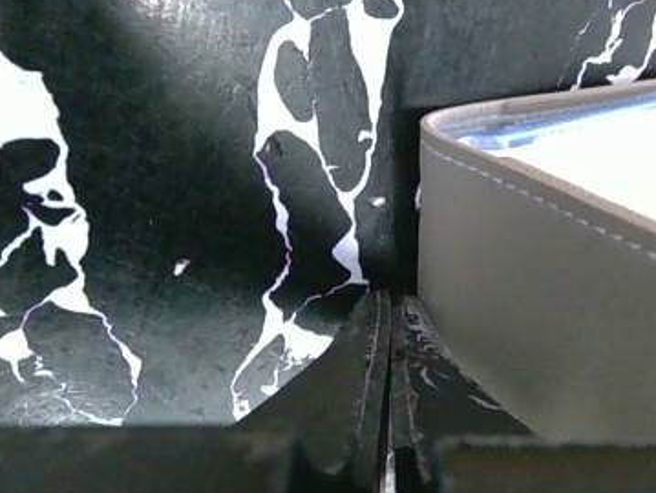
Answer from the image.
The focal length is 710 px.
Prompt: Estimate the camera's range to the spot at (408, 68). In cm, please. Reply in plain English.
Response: Looking through the camera, the spot at (408, 68) is about 12.8 cm away.

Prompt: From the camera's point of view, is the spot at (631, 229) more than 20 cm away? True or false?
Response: false

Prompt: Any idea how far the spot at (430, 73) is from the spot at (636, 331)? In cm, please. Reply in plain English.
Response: The spot at (430, 73) and the spot at (636, 331) are 6.2 cm apart.

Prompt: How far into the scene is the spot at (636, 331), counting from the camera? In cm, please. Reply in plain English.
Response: The range from the camera to the spot at (636, 331) is 9.4 cm.

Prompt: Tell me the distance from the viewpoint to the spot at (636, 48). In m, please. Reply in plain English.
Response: The camera is separated from the spot at (636, 48) by 0.150 m.

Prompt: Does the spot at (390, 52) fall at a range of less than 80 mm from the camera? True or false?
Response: false

